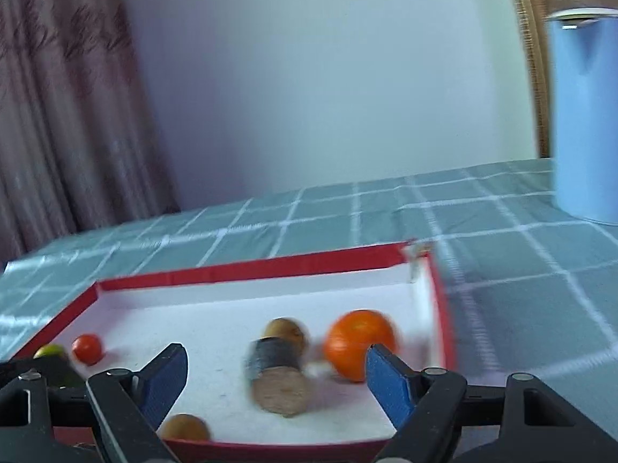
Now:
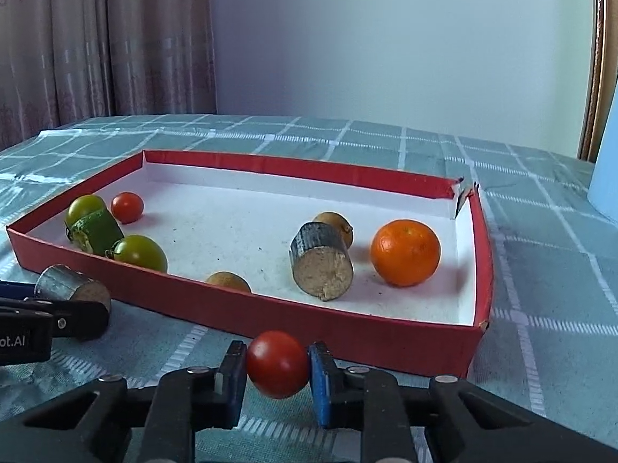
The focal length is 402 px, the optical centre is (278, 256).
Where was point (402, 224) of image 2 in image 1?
[352, 319]
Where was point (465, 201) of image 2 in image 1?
[419, 263]
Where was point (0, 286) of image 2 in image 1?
out of view
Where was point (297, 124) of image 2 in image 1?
[249, 208]
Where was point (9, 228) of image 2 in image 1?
out of view
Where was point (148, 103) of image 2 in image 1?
[108, 210]
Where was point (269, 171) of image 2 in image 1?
[220, 279]
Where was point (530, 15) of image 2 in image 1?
[454, 26]
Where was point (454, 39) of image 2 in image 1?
[387, 74]
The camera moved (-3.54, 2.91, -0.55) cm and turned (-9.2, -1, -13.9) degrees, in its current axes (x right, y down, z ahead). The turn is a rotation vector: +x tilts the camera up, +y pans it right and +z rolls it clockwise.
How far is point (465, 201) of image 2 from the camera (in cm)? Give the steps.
In image 1: (419, 263)
Lens distortion: too large to triangulate
Estimated depth ~ 30.4 cm
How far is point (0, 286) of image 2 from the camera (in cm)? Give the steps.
In image 1: out of view, so can't triangulate
Estimated depth ~ 18.1 cm
